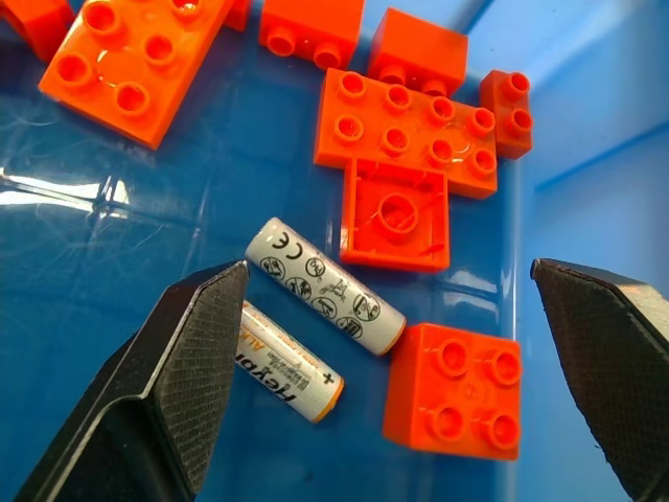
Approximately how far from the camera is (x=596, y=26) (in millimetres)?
141

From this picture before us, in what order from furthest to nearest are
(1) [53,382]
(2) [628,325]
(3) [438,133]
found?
(3) [438,133], (1) [53,382], (2) [628,325]

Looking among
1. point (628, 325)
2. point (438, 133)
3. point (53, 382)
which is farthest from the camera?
point (438, 133)

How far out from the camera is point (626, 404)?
0.07 meters

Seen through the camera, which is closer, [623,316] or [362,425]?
[623,316]

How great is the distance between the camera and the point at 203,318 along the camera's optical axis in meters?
0.07

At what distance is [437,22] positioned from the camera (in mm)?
161

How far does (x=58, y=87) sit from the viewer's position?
112 millimetres

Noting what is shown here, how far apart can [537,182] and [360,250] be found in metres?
0.08

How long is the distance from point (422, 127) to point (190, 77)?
7.7cm

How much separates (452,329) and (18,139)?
134 mm

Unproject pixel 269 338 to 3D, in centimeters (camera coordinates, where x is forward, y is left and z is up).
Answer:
(11.3, 1.6, -2.4)

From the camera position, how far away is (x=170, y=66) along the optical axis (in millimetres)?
120

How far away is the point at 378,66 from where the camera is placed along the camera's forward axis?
14.5 centimetres

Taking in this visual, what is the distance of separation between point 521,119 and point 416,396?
109 mm

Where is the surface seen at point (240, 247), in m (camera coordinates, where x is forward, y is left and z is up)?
(0.127, 0.027, 0.001)

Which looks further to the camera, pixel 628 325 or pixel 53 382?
pixel 53 382

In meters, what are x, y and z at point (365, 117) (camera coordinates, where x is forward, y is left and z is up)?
(0.136, -0.012, 0.044)

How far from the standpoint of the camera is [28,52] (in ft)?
0.39

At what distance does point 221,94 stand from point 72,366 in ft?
0.30

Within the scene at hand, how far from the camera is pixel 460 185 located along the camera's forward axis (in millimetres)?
142

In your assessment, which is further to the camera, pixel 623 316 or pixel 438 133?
pixel 438 133

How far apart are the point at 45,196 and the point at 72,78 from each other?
3.3 cm
